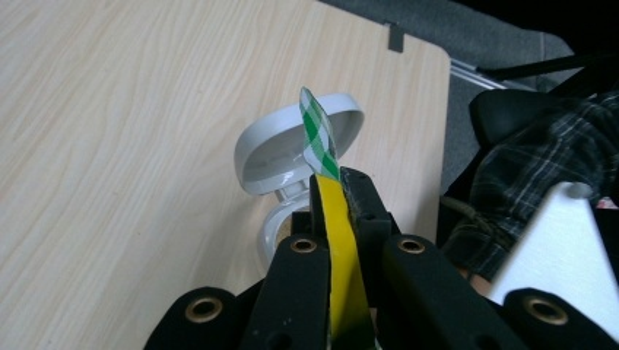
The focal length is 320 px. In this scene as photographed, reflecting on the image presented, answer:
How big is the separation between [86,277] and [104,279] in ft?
0.045

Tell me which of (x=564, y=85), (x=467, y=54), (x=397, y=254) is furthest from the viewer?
(x=467, y=54)

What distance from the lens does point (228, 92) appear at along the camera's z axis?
0.356 m

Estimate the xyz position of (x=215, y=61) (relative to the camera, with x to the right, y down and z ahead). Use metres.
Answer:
(-0.110, -0.132, 0.367)

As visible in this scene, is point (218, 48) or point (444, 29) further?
point (444, 29)

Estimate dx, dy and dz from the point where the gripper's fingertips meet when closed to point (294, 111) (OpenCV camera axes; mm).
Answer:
(-17, -38, 37)

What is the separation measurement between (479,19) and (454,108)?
0.584 m

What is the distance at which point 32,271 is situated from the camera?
0.258m

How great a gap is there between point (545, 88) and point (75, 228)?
5.797ft

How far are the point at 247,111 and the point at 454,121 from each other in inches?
45.63

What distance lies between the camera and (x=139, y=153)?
31.1 cm

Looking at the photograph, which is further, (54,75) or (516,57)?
(516,57)

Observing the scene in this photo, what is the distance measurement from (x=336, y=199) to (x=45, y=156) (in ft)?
1.062

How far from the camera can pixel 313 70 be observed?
0.392 m

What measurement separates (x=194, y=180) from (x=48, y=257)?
5.23 inches

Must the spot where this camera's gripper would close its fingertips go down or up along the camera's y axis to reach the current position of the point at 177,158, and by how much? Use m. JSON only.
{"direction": "up", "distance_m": 0.025}

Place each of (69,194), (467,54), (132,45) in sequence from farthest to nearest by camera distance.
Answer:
(467,54), (132,45), (69,194)

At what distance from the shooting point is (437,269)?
0.064 metres

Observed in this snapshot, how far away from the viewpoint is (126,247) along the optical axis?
0.913 feet

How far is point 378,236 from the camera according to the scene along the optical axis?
8.0 cm

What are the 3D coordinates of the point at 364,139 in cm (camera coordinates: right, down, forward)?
(6.4, -4.2, 37.1)

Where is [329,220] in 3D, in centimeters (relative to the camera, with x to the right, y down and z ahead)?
(0.5, 1.2, 8.4)

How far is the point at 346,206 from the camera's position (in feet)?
0.296

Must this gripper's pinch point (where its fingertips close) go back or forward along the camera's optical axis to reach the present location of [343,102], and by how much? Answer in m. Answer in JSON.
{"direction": "forward", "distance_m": 0.047}

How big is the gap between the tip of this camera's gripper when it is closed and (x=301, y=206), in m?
0.105

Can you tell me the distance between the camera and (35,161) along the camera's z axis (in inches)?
11.37
